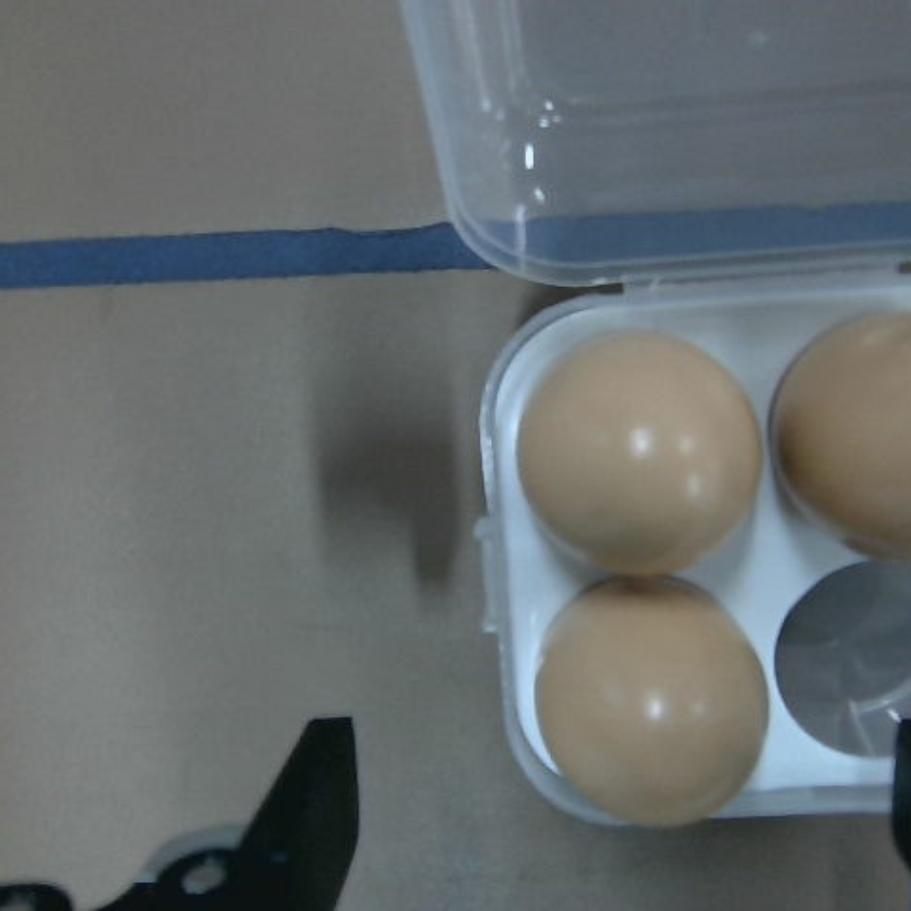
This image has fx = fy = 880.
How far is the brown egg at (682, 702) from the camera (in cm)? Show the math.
Physical size ≈ 4.1 cm
Edges: (536, 702), (767, 702)
Size in the image = 767 − 536 = 231 px
Depth = focal length × physical size / size in the image = 880 × 4.1 / 231 = 15.6 cm
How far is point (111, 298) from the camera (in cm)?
19.8
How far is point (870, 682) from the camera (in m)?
0.20
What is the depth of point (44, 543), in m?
0.21
